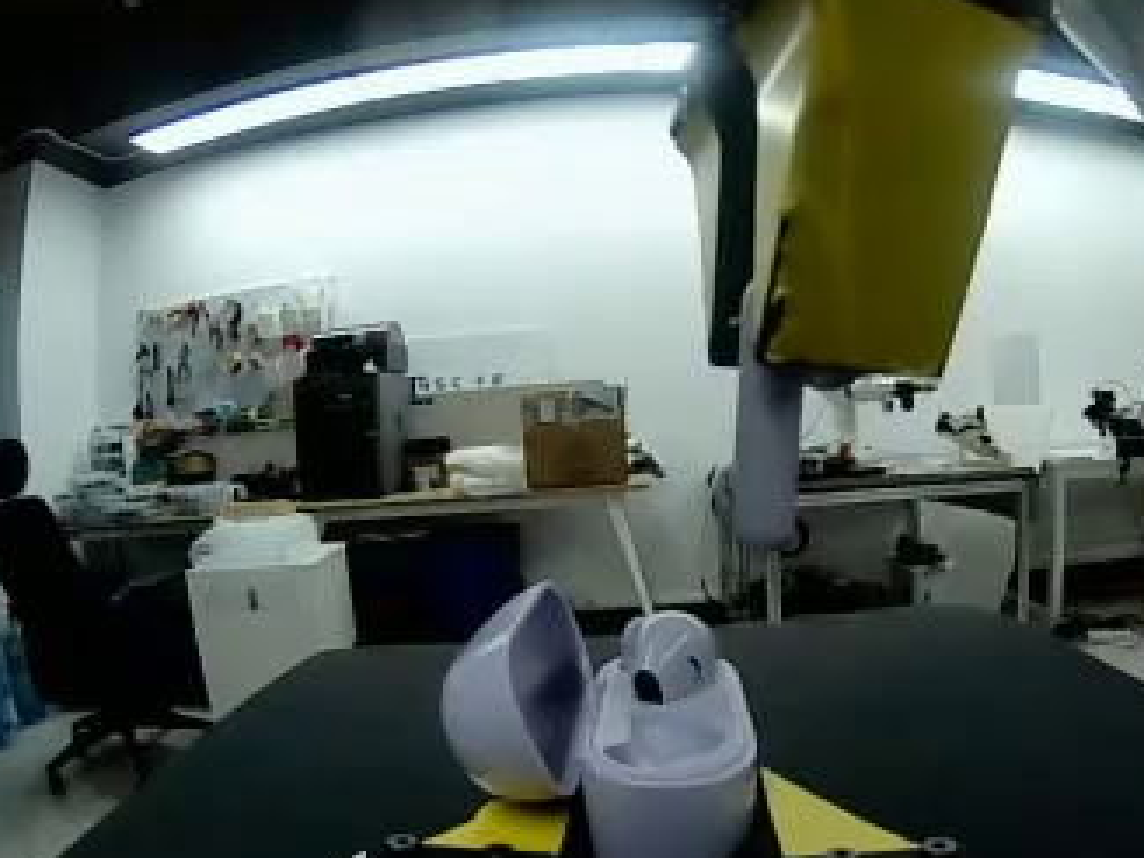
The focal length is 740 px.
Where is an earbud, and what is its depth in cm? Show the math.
Location: (667, 650)
Endpoints: (627, 668), (714, 643)
Apparent size = √((714 − 627)² + (668 − 643)²) = 91 px
Real size ≈ 1.4 cm
Depth = focal length × real size ÷ apparent size = 740 × 1.4 ÷ 91 = 11.4 cm
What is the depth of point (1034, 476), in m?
2.379
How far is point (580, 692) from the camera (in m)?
0.114
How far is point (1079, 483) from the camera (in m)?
3.229
